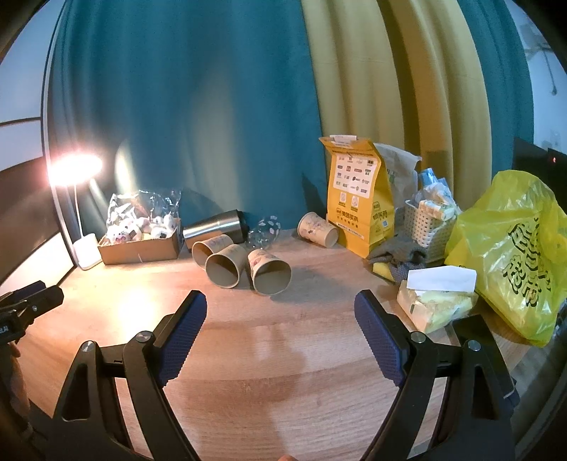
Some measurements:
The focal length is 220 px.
Prompt: From this vantage point, how far off is the point at (216, 132)?
Response: 0.509 m

Prompt: From this vantage point, how far off is the point at (354, 365)?
Response: 0.236 m

Prompt: From this vantage point, how far off is the point at (314, 271)?
Response: 0.441 m

Prompt: From this vantage point, how far off is the point at (156, 222)?
Response: 0.534 m

Prompt: From this vantage point, how far off is the point at (297, 72)?
Response: 0.463 m

Prompt: From this vantage point, how far off is the point at (121, 268)?
Response: 0.472 m

Prompt: Looking at this photo, what's the depth of the point at (144, 85)?
Response: 0.400 m

Prompt: What distance separates the point at (216, 132) from the point at (314, 271)?
Response: 0.419 m

